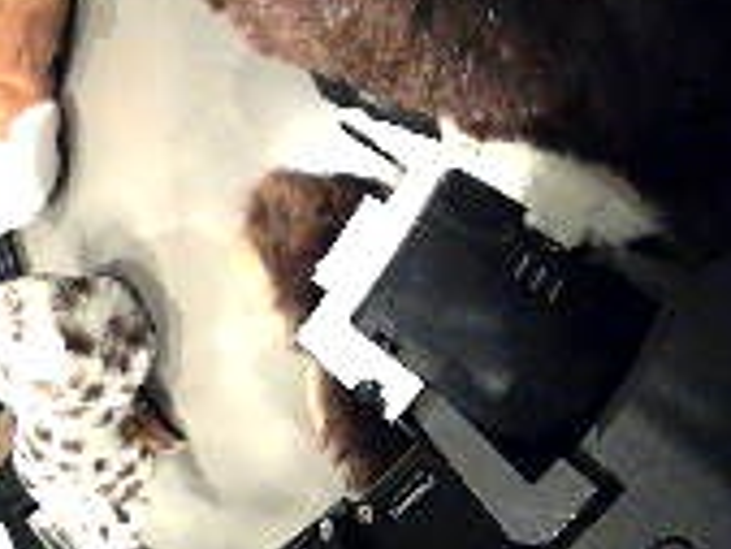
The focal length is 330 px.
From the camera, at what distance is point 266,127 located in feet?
0.33

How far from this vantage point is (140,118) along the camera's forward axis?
0.11 metres

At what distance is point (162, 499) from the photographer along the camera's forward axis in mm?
198

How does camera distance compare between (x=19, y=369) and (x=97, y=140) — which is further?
(x=97, y=140)

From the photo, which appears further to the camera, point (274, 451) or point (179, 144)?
point (274, 451)

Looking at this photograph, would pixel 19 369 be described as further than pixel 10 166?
No

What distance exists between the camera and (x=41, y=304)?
0.09m

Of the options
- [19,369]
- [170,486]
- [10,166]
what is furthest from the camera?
[170,486]

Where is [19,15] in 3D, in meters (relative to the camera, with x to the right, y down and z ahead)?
(-0.147, -0.130, 0.065)

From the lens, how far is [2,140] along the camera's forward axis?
9.2 cm

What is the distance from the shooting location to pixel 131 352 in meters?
0.12

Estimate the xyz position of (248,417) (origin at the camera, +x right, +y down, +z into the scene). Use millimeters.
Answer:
(-50, 67, 136)

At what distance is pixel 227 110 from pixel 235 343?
93 millimetres

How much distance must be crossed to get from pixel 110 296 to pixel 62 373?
4.2cm

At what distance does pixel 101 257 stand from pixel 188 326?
75 mm

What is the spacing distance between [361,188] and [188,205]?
0.236ft

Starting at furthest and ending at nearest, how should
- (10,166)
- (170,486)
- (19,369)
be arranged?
(170,486)
(10,166)
(19,369)

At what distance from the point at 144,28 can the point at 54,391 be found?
0.17 metres

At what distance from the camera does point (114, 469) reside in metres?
0.12

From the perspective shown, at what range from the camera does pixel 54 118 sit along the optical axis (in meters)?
0.11

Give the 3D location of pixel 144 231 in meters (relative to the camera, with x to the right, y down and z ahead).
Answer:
(-0.100, -0.021, 0.127)

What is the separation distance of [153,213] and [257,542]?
0.695 ft

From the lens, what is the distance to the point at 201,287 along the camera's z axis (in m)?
0.12
